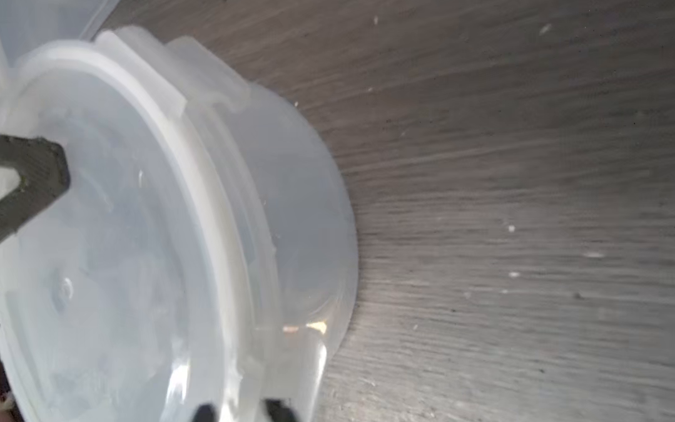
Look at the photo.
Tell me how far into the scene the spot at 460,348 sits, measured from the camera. 0.164 m
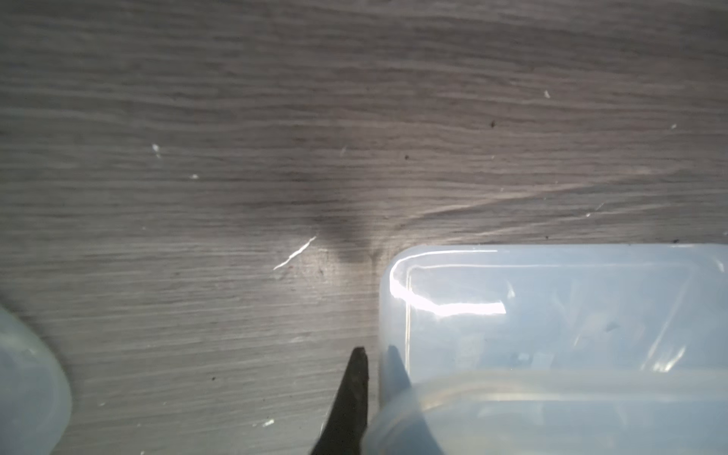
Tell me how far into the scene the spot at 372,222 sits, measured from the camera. 0.104 m
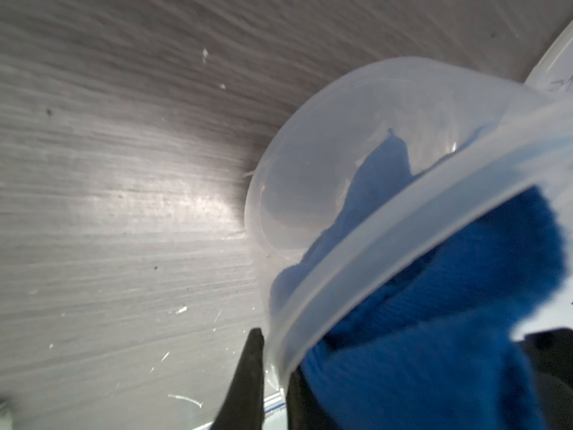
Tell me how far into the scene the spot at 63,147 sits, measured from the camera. 0.082 m
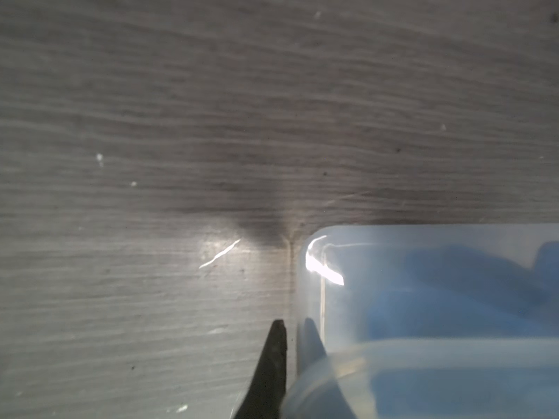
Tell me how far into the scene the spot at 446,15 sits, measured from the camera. 0.080 m
